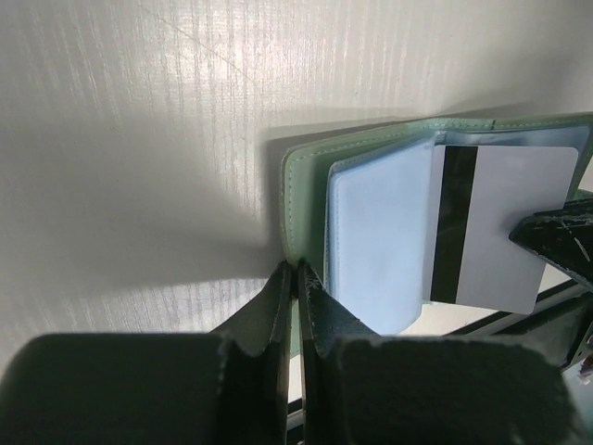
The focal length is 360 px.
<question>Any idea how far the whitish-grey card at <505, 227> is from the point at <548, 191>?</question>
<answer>0.022 metres</answer>
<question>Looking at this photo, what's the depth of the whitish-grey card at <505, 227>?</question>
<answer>0.160 metres</answer>
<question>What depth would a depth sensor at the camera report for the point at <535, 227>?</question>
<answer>0.152 metres</answer>
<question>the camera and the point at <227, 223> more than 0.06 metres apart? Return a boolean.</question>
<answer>true</answer>
